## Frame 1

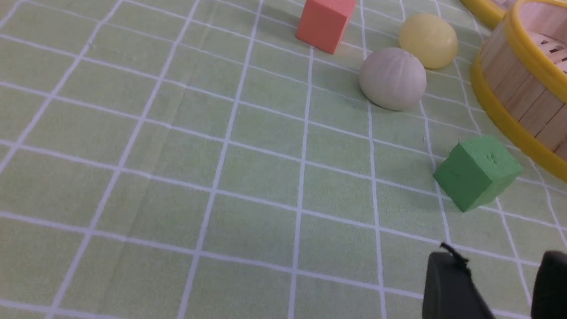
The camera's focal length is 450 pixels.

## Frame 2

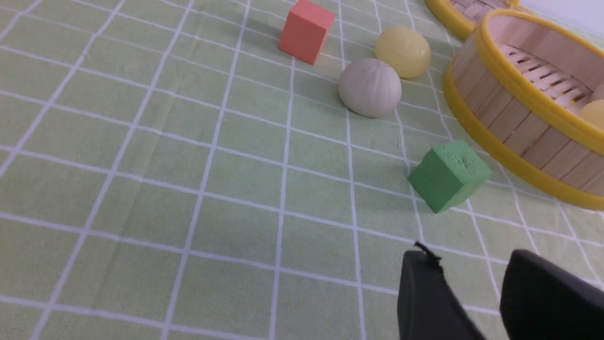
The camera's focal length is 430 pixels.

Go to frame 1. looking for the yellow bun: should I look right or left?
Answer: Right
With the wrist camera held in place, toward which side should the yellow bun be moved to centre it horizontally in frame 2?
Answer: Left
